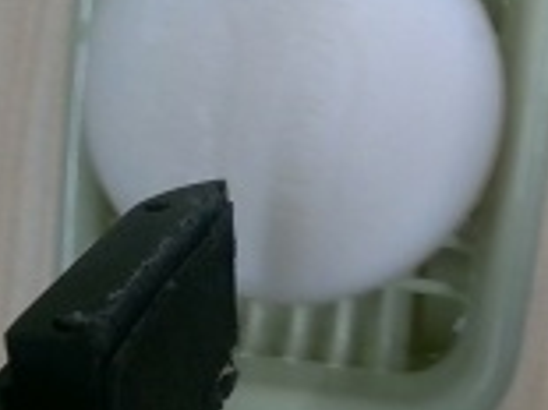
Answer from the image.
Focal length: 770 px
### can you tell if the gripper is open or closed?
can't tell, only one finger shows

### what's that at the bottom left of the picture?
a black gripper finger

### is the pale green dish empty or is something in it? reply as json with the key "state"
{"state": "something in it"}

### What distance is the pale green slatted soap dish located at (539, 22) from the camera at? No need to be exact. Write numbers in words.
Fourteen centimetres

